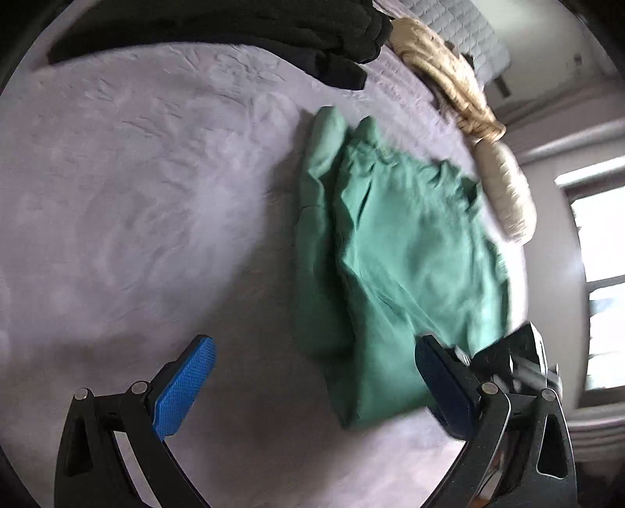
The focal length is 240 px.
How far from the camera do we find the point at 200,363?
0.298ft

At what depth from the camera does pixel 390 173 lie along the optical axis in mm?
249

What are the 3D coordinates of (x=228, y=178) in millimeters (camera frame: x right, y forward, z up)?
(-60, 155, 62)

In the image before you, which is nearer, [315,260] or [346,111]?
[315,260]

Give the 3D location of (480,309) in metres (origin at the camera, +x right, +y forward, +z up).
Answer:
(0.286, 0.338, -0.075)

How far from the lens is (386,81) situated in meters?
0.346

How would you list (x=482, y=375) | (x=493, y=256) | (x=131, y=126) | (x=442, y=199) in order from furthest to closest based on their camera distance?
1. (x=493, y=256)
2. (x=442, y=199)
3. (x=482, y=375)
4. (x=131, y=126)

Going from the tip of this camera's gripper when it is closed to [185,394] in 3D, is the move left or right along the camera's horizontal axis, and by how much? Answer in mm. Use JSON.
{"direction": "left", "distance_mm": 49}

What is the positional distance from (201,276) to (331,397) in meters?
0.132

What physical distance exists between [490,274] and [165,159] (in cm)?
53.1

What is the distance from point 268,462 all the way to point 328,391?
77 millimetres

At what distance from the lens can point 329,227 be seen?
181 millimetres

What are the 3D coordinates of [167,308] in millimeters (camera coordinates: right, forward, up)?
(-90, 127, -26)

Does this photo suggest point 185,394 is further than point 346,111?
No

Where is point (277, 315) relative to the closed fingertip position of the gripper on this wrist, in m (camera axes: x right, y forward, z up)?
(-0.025, 0.036, 0.000)

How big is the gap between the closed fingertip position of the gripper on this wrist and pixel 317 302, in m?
0.036

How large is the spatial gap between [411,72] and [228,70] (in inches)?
21.46

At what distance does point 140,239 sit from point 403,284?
0.234m

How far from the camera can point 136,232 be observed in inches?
4.68

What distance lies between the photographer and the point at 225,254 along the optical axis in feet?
0.495

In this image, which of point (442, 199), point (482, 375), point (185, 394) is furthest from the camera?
point (442, 199)

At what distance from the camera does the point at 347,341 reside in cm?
17.1

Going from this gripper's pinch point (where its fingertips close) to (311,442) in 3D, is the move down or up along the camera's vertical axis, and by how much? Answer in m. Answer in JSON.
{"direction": "down", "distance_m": 0.110}

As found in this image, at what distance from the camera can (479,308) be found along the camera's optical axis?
0.336 m

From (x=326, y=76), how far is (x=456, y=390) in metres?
0.332

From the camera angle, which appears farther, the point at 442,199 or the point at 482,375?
the point at 442,199

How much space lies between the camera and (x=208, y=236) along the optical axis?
0.477 ft
